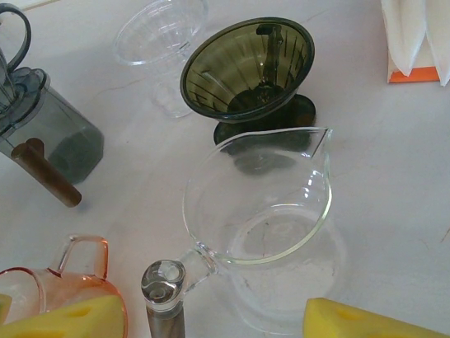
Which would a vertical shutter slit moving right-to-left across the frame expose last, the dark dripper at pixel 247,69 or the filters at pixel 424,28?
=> the dark dripper
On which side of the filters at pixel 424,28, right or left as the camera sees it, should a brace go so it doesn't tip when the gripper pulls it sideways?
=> left
